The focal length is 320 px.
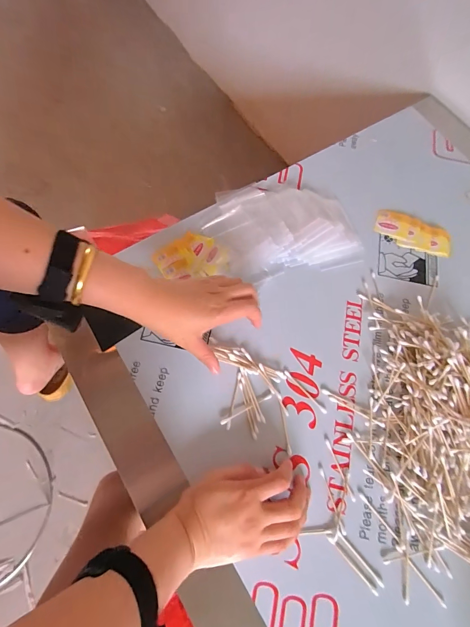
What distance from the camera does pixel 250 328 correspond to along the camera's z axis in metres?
0.45

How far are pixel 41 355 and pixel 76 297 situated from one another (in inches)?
19.46

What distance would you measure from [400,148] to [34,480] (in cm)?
106.8

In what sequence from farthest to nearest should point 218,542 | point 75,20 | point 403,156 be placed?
point 75,20
point 403,156
point 218,542

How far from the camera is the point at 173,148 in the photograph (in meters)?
1.39

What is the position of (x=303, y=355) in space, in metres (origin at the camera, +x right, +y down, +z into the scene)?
(0.093, 0.057, 0.437)

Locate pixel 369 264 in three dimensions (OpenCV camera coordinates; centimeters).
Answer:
(20.4, -7.4, 48.8)

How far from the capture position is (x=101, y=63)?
1232mm

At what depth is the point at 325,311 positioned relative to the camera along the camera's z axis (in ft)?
1.52

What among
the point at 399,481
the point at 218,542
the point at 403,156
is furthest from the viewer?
the point at 403,156

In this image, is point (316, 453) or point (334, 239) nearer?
point (316, 453)

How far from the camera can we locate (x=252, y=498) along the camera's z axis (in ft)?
1.10

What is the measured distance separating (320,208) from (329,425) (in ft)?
1.02

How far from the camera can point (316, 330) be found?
0.45 metres

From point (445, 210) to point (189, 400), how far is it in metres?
0.56

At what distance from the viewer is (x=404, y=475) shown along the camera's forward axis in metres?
0.39

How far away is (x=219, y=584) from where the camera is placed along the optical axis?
0.38 meters

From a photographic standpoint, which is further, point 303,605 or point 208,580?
point 208,580

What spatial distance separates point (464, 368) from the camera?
377 millimetres

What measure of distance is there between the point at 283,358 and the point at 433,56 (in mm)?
1175

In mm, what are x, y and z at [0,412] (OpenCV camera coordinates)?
(-582, 244, 800)

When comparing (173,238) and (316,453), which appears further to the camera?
(173,238)

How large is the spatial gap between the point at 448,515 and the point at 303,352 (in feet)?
0.80
